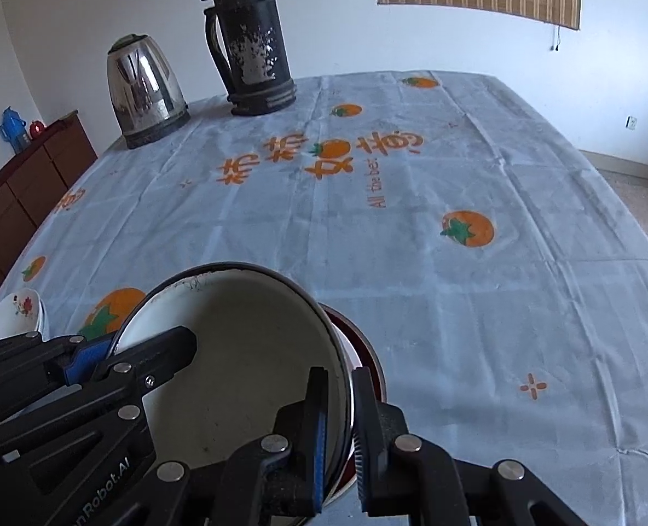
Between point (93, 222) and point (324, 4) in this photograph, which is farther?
point (324, 4)

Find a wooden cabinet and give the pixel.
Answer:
(3, 209)

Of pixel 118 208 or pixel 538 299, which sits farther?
pixel 118 208

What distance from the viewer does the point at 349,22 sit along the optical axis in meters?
1.45

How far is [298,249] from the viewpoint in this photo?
31.4cm

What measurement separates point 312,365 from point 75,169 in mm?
2662

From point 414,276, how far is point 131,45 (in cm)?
68.4

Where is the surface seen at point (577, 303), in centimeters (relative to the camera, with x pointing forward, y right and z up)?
(22.7, 21.7, -3.0)

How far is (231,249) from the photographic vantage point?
0.33 metres

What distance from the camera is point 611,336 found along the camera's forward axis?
19.9 cm

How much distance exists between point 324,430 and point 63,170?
261.9 cm

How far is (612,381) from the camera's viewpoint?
17.4 centimetres

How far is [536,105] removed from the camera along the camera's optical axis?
5.202 feet

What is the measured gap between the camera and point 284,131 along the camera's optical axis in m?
0.51

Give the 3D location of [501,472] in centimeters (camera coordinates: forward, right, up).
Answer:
(5.9, 4.1, -4.8)

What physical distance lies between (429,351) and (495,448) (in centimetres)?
8.3

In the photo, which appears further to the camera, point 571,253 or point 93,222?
point 93,222

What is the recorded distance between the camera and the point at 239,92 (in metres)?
0.57
